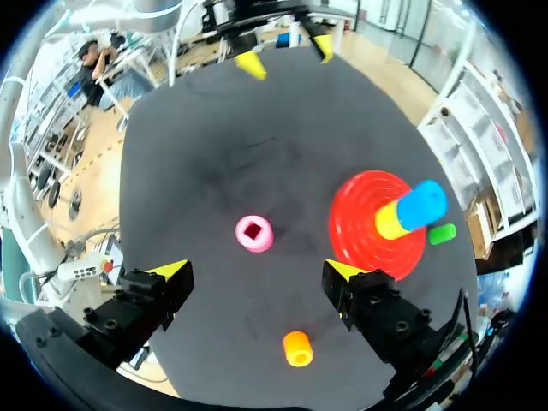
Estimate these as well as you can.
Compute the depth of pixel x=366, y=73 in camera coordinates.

Depth: 143.0 centimetres.

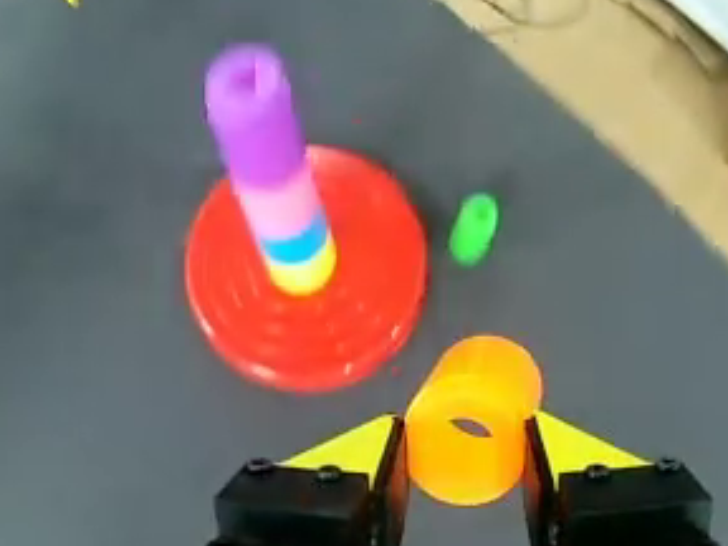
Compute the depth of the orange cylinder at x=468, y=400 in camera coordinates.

Depth: 10.8 centimetres.

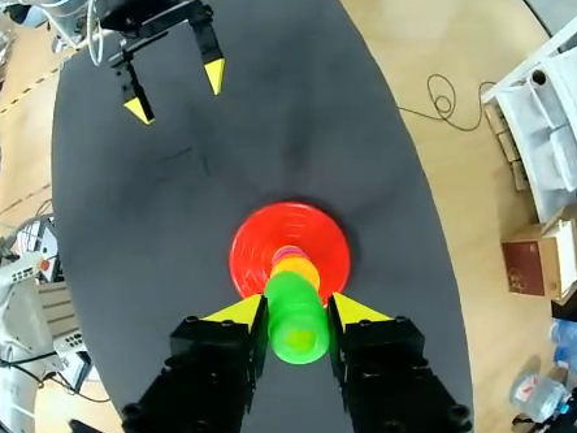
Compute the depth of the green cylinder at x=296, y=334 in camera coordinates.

Depth: 10.2 centimetres.

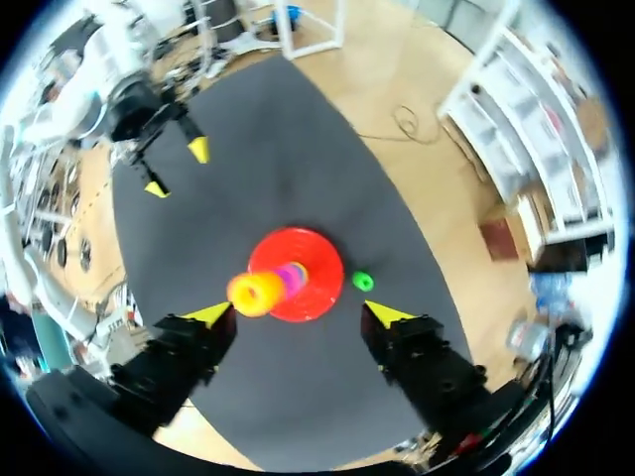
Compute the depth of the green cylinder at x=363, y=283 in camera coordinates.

Depth: 33.5 centimetres.

